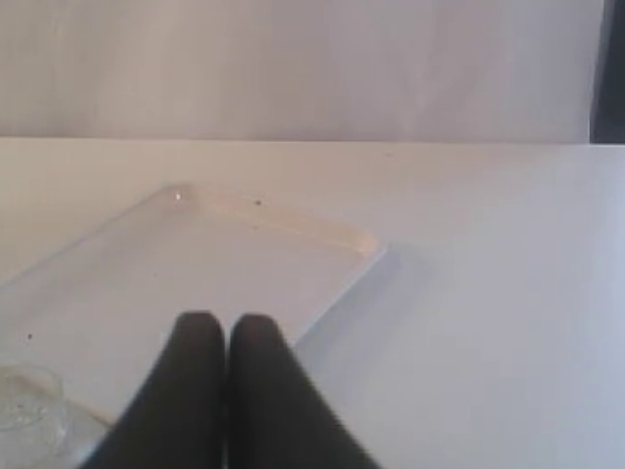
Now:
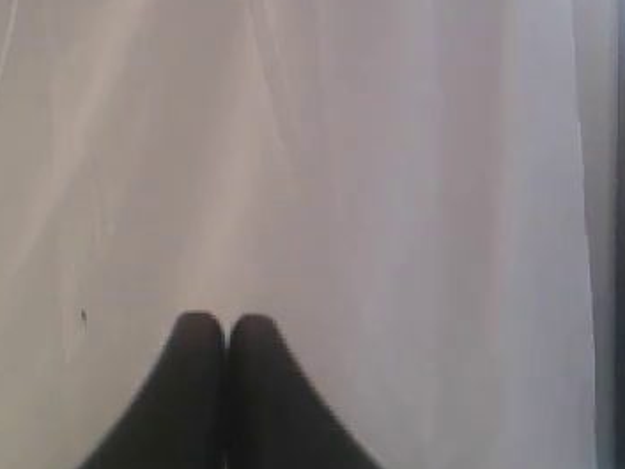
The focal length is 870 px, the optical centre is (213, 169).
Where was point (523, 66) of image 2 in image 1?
out of view
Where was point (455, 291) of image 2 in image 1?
out of view
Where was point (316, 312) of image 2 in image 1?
out of view
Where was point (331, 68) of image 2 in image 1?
out of view
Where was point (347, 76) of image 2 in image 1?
out of view
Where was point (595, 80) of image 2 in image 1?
out of view
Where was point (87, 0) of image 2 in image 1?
out of view
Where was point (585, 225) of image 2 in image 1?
out of view
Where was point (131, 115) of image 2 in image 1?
out of view
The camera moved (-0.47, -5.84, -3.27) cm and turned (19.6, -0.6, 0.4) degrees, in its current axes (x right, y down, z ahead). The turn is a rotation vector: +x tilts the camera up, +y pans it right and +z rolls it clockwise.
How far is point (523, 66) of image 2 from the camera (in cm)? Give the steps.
Match in image 1: out of view, so can't triangulate
Estimated depth ~ 70.6 cm
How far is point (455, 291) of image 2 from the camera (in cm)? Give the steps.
Match in image 1: out of view, so can't triangulate
Estimated depth ~ 72.5 cm
